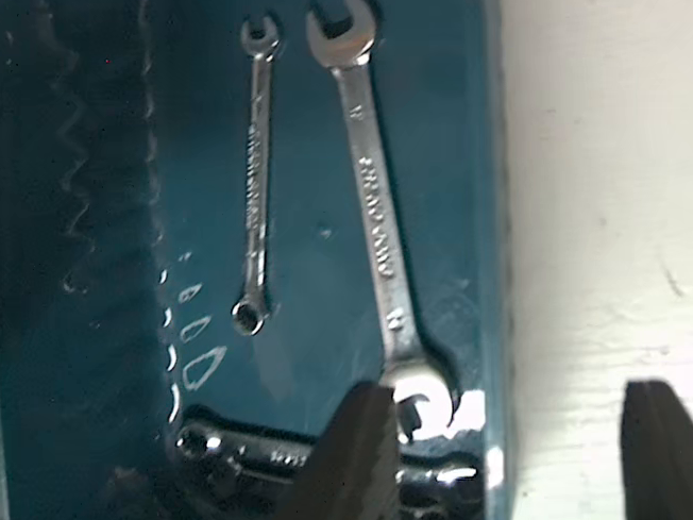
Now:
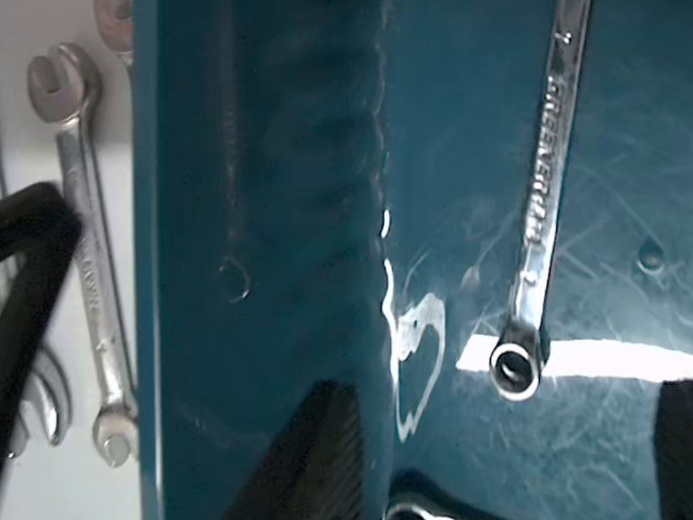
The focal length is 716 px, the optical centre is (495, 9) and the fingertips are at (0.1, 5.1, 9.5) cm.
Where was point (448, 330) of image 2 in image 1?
[209, 301]
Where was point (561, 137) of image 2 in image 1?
[262, 160]
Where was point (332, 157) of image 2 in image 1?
[120, 192]
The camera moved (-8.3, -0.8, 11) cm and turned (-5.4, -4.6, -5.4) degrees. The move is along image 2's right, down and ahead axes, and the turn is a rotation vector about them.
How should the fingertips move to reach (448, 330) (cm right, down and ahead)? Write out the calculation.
Match in image 1: (209, 301)
Lens distortion: small
With the camera's turn undone = (209, 301) rotated by (5.4, 4.6, 5.4) degrees = (260, 194)
Shift in x = 260 - 448 = -188 px
Pixels from centre = 260 - 495 = -235 px
Depth = (focal length × move right - pixels from centre × move ahead) / shift = (716 × (-8.3) - (-235) × 11) / (-188) = (-5942.8 - (-2585)) / (-188) = -3357.8 / (-188) = 17.9 cm
Right of the camera ≈ -1.2 cm
Down from the camera ≈ 7.5 cm
Offset = (right, down, depth) - fingertips = (-1.2, 7.5, 17.9) - (0.1, 5.1, 9.5) = (-1.3, 2.4, 8.4) cm
Would the fingertips close on that exact spot? no
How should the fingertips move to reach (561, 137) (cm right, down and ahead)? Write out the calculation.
Match in image 1: (262, 160)
Lens distortion: small
With the camera's turn undone = (262, 160) rotated by (5.4, 4.6, 5.4) degrees = (317, 69)
Shift in x = 317 - 561 = -244 px
Pixels from centre = 317 - 495 = -178 px
Depth = (focal length × move right - pixels from centre × move ahead) / shift = (716 × (-8.3) - (-178) × 11) / (-244) = (-5942.8 - (-1958)) / (-244) = -3984.8 / (-244) = 16.3 cm
Right of the camera ≈ 1.5 cm
Down from the camera ≈ 2.7 cm
Offset = (right, down, depth) - fingertips = (1.5, 2.7, 16.3) - (0.1, 5.1, 9.5) = (1.4, -2.4, 6.8) cm
Would the fingertips close on that exact spot? no
